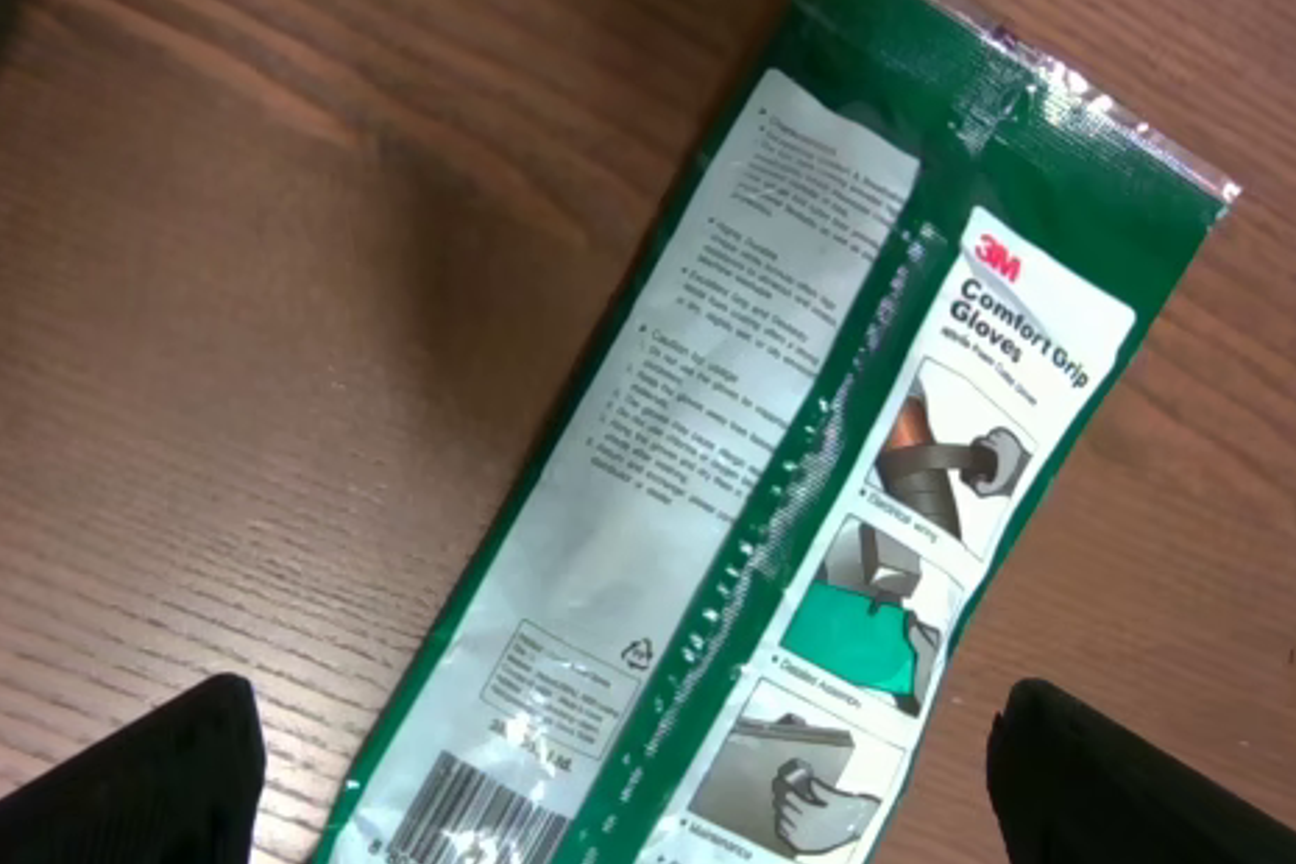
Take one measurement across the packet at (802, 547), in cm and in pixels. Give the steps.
Actual size ≈ 12.3 cm
Edge pixels: (557, 411), (957, 633)
Size in pixels = √((957 − 557)² + (633 − 411)²) = 457 px
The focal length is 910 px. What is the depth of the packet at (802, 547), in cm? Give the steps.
Depth = focal length × actual size ÷ size in pixels = 910 × 12.3 ÷ 457 = 24.5 cm
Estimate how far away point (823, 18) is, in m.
0.247
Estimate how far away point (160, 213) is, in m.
0.221
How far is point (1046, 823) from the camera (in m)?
0.084
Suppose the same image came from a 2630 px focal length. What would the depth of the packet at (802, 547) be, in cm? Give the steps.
Depth = focal length × actual size ÷ size in pixels = 2630 × 12.3 ÷ 457 = 70.8 cm
